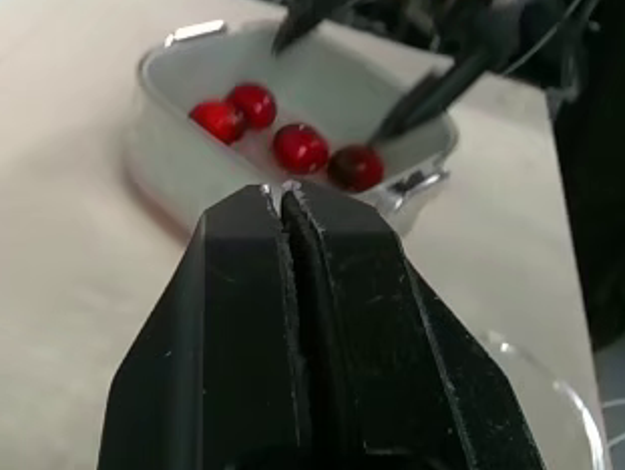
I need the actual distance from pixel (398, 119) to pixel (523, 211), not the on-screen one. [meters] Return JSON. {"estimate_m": 0.155}
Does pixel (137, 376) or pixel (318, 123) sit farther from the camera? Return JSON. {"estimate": "pixel (318, 123)"}
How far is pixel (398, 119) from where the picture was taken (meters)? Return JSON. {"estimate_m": 0.421}
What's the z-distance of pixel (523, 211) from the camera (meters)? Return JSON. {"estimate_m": 0.539}
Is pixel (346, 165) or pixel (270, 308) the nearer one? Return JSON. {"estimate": "pixel (270, 308)"}
